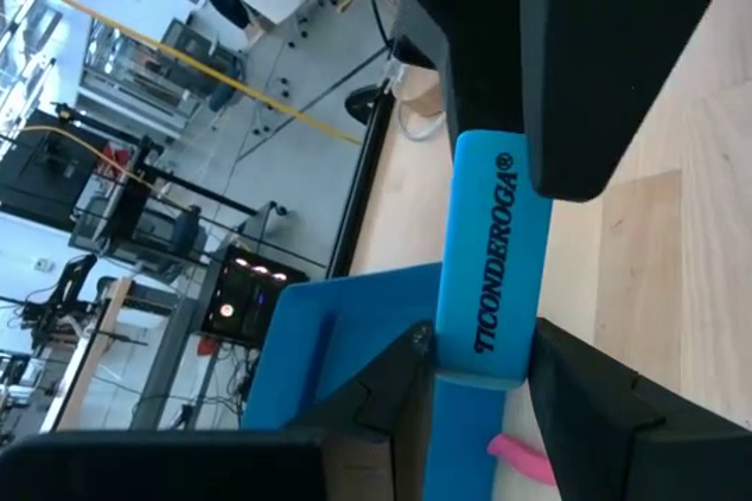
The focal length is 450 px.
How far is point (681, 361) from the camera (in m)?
0.223
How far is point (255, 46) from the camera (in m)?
4.776
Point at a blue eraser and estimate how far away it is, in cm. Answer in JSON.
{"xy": [497, 217], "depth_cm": 9.8}
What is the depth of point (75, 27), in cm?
379.7
